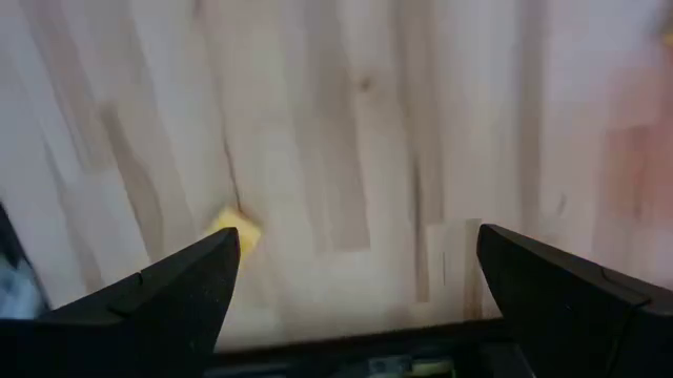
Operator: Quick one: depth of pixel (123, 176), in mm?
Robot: Roughly 253 millimetres.
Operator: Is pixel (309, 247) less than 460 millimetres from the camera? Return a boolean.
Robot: True
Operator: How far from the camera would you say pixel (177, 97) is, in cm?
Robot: I'd estimate 23.5 centimetres.
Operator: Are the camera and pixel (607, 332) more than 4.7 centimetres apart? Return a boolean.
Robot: True
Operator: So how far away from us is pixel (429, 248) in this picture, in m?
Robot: About 0.269 metres.
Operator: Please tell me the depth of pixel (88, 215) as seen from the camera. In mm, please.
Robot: Pixel (88, 215) sits about 263 millimetres away.
